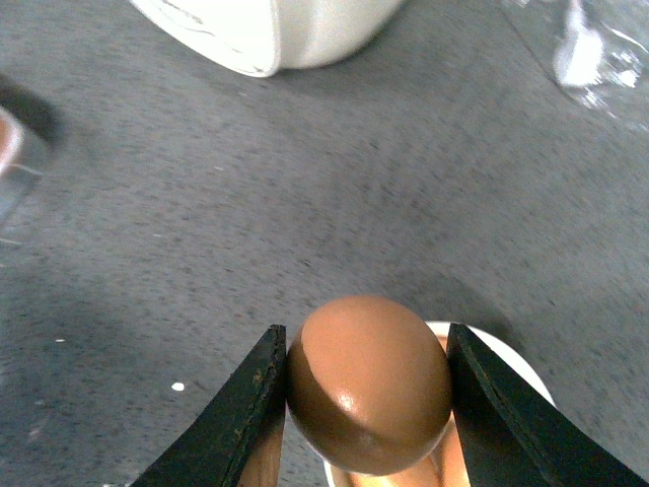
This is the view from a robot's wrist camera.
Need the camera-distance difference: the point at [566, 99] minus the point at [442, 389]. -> The distance from the camera to the point at [566, 99] exceeds that to the point at [442, 389] by 197 mm.
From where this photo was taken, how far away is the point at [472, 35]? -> The distance between the lens and the point at [472, 35] is 301 mm.
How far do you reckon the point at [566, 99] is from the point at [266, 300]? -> Measured point to point, the point at [566, 99] and the point at [266, 300] are 252 mm apart.
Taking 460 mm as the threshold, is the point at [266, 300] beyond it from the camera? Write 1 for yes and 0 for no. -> 0
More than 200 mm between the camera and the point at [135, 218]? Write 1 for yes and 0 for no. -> 1
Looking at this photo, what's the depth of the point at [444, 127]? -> In this image, the depth of the point at [444, 127] is roughly 282 mm.
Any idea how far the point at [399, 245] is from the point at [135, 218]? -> From the point at [399, 245] to the point at [135, 218] it is 180 mm.
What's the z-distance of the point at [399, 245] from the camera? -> The point at [399, 245] is at a depth of 261 mm.
